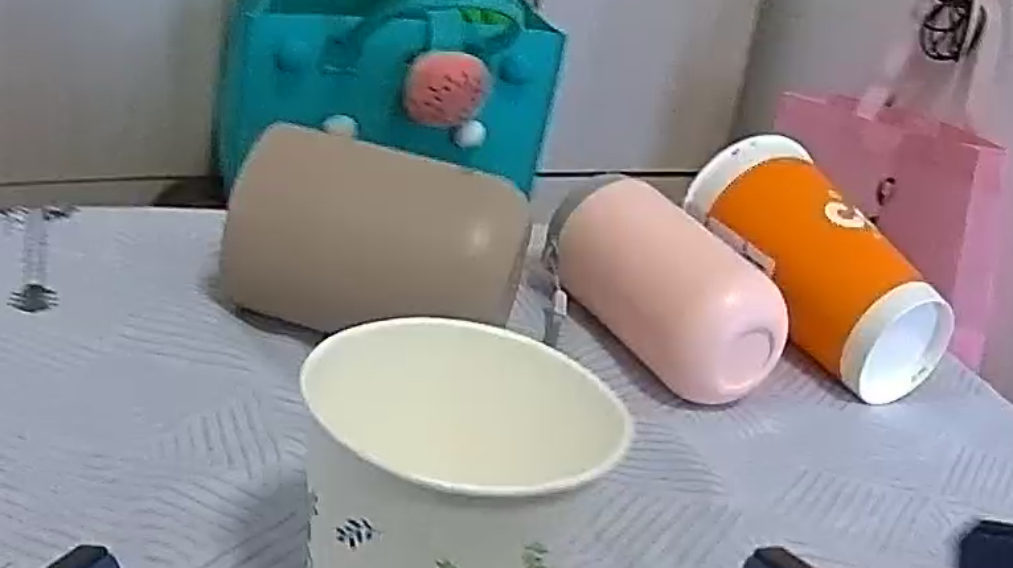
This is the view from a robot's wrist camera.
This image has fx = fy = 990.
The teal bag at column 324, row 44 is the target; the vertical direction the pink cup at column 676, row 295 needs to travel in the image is up.
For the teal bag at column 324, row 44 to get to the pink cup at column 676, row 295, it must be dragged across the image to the right.
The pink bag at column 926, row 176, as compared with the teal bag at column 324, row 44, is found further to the right in the image.
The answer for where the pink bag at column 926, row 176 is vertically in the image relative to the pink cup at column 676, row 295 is up.
